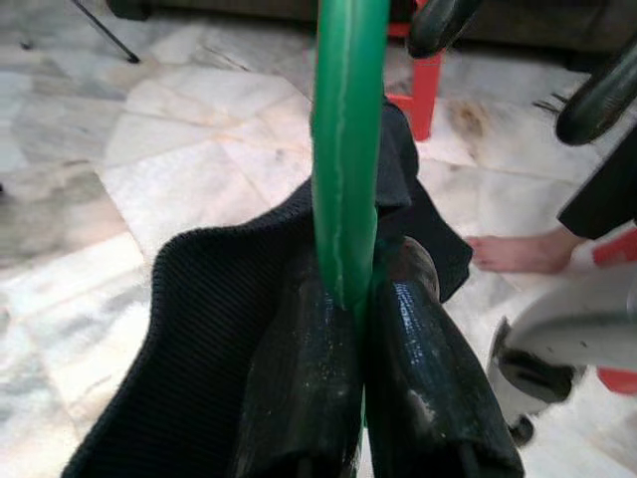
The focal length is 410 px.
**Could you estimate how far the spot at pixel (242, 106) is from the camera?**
1.118 metres or so.

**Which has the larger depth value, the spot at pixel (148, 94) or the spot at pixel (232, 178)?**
The spot at pixel (148, 94) is deeper.

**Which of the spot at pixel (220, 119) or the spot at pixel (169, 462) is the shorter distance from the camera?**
The spot at pixel (169, 462) sits closer.

